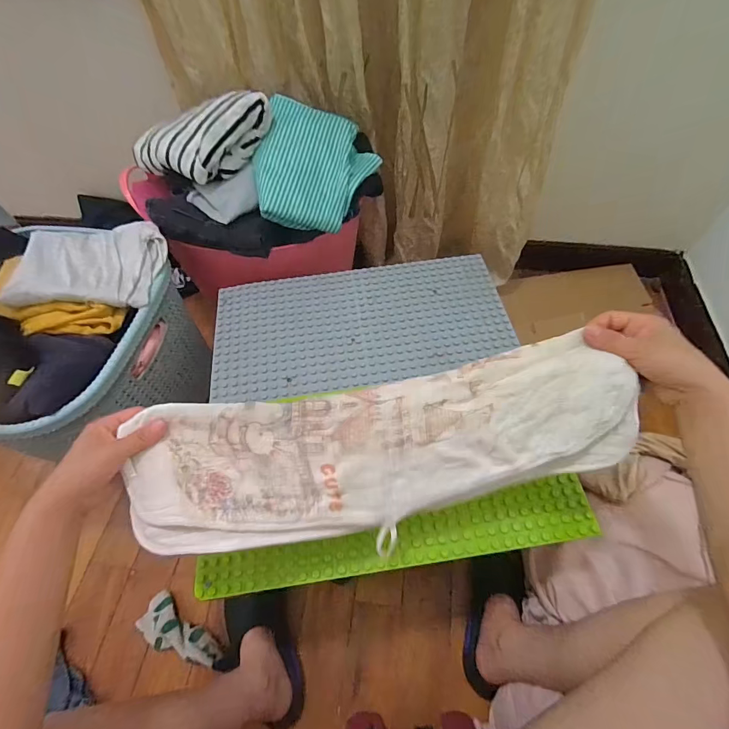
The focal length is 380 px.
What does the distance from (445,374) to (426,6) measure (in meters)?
0.574

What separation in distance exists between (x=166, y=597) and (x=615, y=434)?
2.592 ft

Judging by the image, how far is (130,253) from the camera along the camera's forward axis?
661mm

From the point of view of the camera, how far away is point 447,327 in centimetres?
64.9

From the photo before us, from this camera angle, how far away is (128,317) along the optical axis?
61.0 centimetres

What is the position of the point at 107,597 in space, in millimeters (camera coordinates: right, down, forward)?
(-490, 446, 726)

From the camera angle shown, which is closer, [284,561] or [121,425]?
[121,425]

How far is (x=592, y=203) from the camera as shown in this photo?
40.81 inches

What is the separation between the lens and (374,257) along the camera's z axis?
1009mm

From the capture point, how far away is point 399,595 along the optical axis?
0.725m

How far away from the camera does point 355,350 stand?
2.083 feet

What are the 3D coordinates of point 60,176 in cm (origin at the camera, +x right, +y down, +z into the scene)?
(-92.3, -57.0, 115.3)

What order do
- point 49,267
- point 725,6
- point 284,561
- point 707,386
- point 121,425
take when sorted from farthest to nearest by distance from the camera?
1. point 725,6
2. point 49,267
3. point 284,561
4. point 121,425
5. point 707,386

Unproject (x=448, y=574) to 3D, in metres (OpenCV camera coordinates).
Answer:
(0.161, 0.400, 0.725)

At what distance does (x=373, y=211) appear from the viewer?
0.903 meters

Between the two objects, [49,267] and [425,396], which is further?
[49,267]

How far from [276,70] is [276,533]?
0.853 metres

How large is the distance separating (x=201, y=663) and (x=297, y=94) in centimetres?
110.6

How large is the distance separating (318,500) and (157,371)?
452 mm

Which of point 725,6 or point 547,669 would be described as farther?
point 725,6

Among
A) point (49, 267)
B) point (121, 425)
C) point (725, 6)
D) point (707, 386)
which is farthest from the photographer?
point (725, 6)

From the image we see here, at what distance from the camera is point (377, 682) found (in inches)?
26.01

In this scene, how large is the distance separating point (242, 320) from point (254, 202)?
20.2 cm
